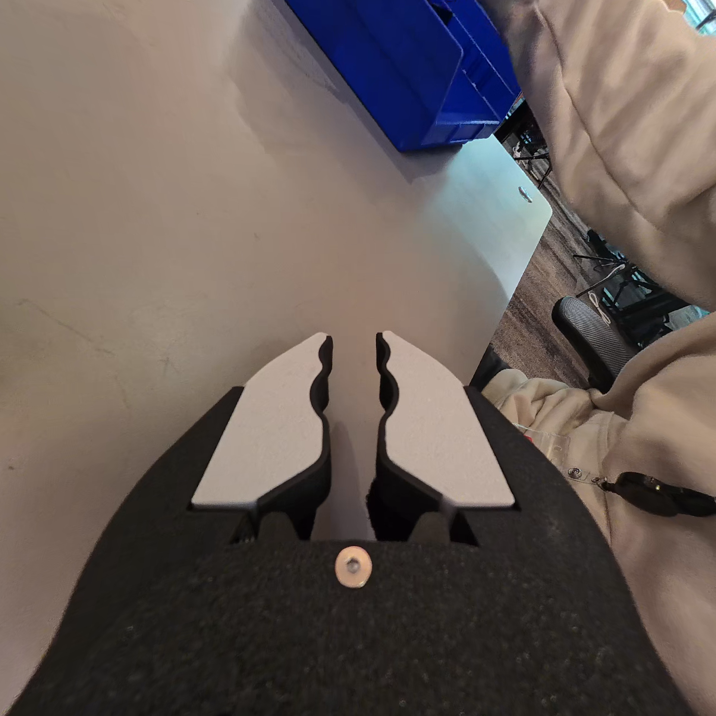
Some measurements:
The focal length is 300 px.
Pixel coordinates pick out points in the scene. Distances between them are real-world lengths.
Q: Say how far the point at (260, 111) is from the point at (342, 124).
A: 0.094 m.
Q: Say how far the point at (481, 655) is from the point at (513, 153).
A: 3.679 m.
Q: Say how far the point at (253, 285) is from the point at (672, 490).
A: 0.314 m.
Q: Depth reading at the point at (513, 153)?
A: 2.806 m.
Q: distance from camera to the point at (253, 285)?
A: 0.191 m.
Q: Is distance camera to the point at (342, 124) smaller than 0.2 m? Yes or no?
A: No.
